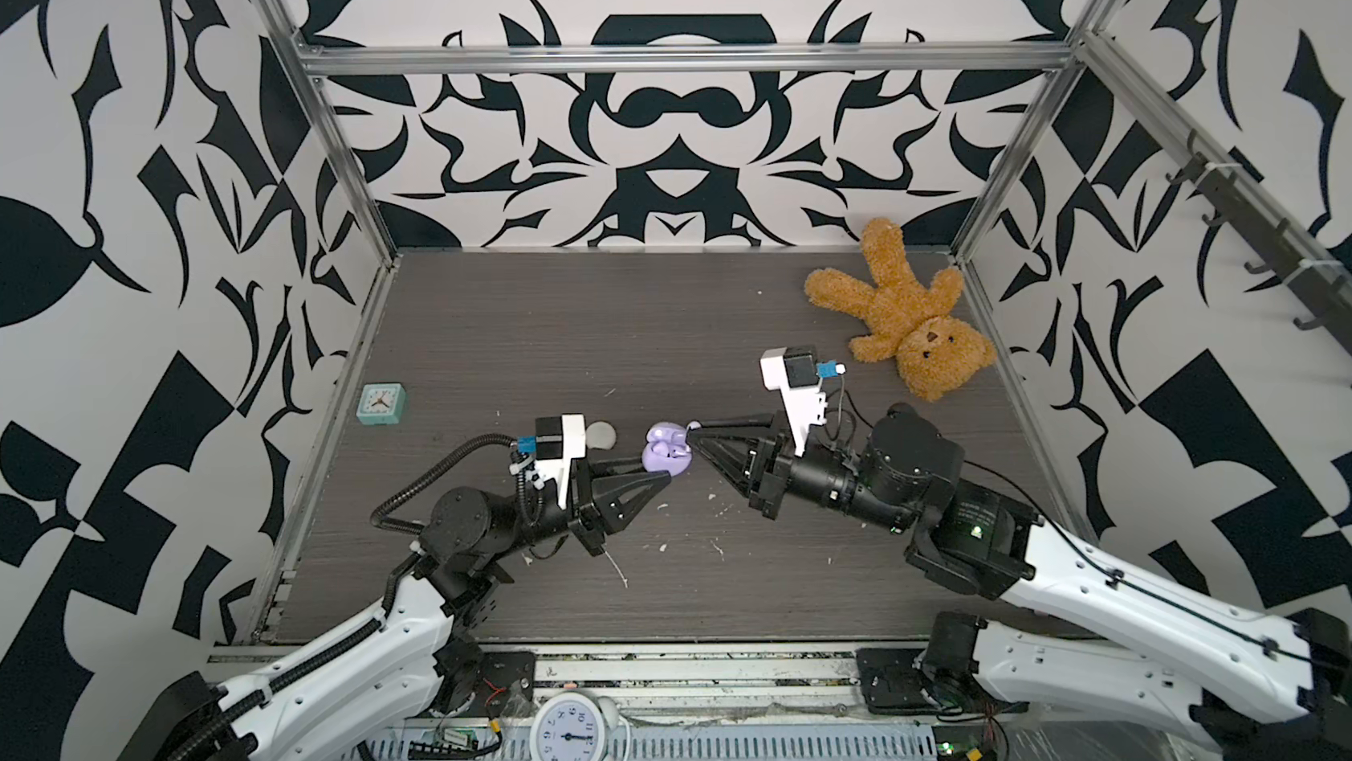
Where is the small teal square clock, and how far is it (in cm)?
(384, 403), 99.0 cm
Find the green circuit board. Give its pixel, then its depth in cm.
(967, 754), 71.6 cm
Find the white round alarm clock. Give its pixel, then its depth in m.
(575, 736), 0.697 m
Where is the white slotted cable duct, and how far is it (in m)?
(649, 744), 0.720 m
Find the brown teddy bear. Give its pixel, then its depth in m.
(938, 355), 0.981 m
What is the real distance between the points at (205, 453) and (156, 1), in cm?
54.1
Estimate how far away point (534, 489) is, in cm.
59.3
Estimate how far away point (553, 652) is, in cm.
78.4
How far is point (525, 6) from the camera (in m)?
0.907
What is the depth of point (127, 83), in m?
0.650
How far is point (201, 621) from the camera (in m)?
0.763
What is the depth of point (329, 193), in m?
1.086
